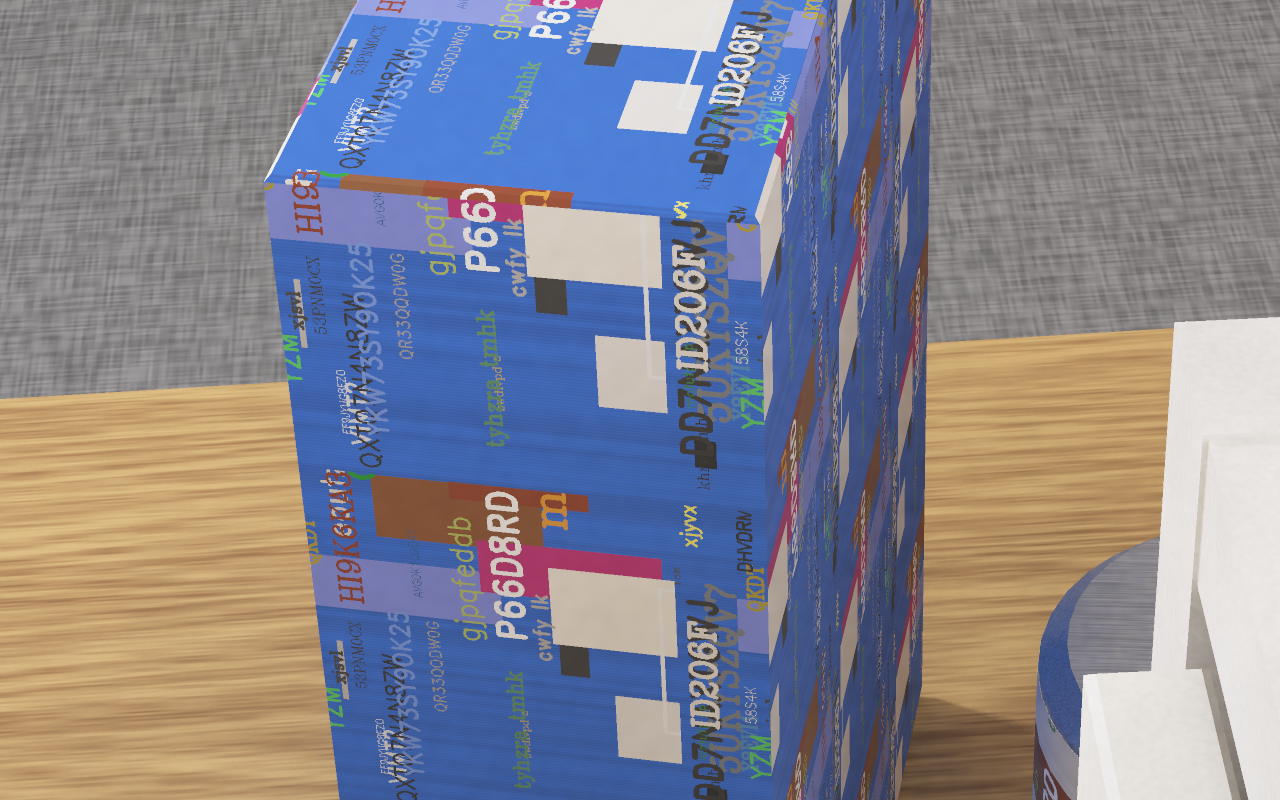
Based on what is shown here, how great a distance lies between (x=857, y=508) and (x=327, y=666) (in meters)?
0.102

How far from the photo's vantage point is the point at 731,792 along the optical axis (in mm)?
494

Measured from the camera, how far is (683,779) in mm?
495

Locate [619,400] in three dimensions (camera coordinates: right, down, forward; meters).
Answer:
(-0.003, 0.000, 0.456)

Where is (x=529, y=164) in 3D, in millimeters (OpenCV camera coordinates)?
(-14, -30, 446)

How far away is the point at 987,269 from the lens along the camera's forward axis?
2.068 m

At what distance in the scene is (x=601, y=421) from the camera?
1.505 feet

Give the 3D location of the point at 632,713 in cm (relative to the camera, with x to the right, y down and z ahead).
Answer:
(-0.1, 4.3, 48.9)

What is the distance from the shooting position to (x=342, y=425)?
468mm

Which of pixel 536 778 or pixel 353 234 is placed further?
pixel 536 778

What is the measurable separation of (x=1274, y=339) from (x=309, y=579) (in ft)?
1.321

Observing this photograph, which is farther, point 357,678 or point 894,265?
point 894,265

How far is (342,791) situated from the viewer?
1.674 ft

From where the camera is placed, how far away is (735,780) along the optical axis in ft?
1.617

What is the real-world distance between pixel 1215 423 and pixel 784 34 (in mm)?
149

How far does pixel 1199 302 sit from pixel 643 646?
1.589 metres

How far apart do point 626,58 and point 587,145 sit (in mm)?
21

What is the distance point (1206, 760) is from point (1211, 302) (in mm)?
1733

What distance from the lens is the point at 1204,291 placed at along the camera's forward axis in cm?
204.3

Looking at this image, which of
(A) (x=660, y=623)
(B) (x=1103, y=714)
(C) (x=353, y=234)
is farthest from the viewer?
(A) (x=660, y=623)

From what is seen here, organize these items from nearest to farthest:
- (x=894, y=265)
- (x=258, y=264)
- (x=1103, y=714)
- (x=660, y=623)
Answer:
(x=1103, y=714), (x=660, y=623), (x=894, y=265), (x=258, y=264)

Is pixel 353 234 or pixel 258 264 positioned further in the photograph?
pixel 258 264

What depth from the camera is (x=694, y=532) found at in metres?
0.467
